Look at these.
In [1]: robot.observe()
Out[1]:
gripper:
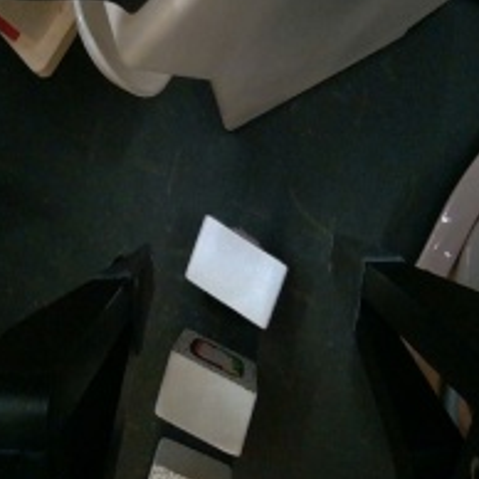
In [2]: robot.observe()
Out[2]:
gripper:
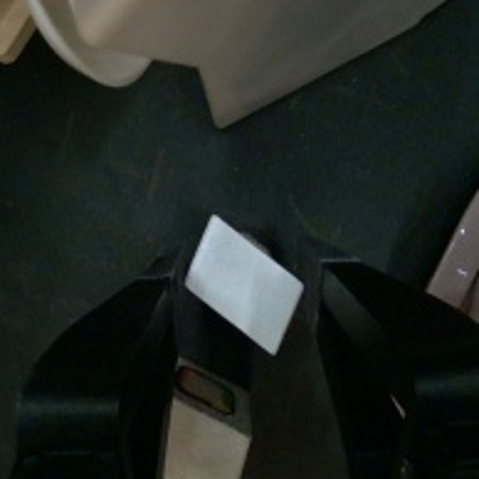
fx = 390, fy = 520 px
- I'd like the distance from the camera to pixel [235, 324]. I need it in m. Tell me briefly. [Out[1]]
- The depth is 0.193m.
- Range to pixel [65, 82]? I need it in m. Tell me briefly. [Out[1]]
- Estimated at 0.201m.
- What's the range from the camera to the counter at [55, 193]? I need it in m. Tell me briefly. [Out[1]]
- Somewhere near 0.202m.
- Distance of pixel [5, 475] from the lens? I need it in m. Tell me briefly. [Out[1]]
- I'd say 0.069m.
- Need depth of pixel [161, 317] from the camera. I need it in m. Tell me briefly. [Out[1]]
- 0.197m from the camera.
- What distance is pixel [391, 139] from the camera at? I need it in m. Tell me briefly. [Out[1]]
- 0.186m.
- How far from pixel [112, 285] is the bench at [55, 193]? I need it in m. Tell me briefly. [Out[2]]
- The distance is about 0.042m.
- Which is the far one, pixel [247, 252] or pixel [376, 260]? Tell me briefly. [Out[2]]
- It's pixel [376, 260].
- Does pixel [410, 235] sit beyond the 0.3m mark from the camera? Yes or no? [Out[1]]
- No.
